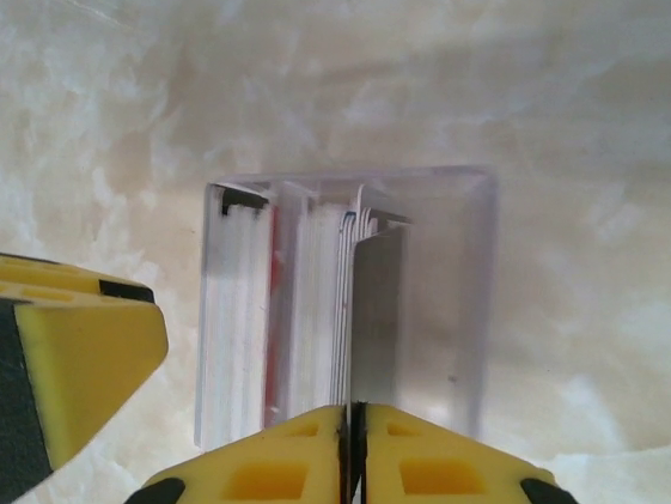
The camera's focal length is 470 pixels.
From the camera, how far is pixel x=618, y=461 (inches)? 5.6 inches
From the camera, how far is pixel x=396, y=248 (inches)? 6.9 inches
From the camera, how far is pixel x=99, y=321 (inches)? 4.2 inches
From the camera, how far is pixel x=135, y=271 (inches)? 10.0 inches
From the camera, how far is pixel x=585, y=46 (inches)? 5.8 inches
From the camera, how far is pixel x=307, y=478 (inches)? 2.5 inches
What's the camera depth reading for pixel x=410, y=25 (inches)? 6.9 inches
